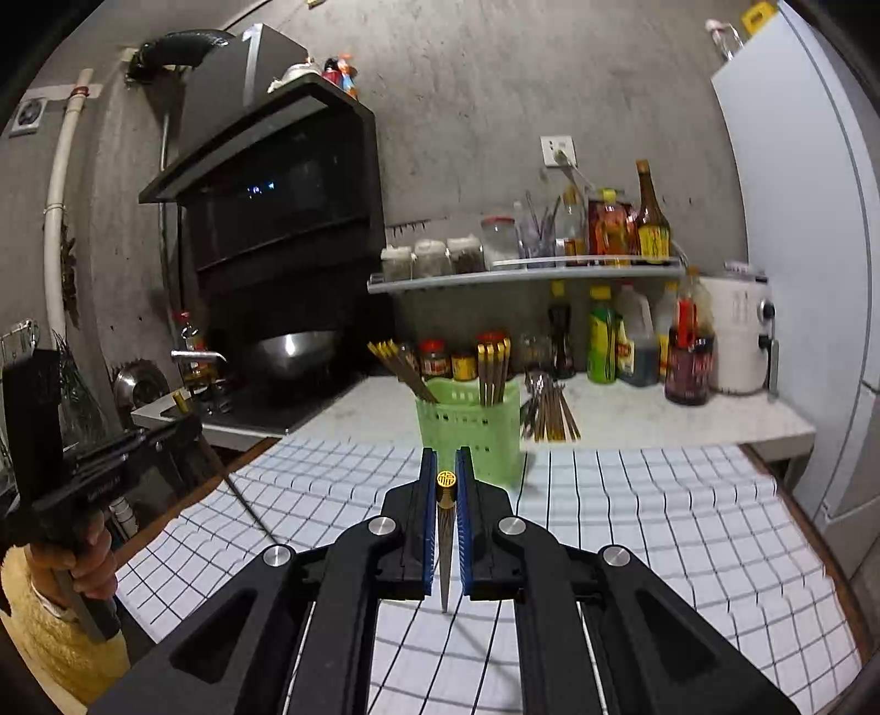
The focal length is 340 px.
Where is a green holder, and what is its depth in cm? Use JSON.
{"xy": [456, 423], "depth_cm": 45.0}
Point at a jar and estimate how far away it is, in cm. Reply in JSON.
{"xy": [466, 252], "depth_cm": 78.8}
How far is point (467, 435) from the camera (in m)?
0.448
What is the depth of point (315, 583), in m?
0.063
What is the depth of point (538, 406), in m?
0.696
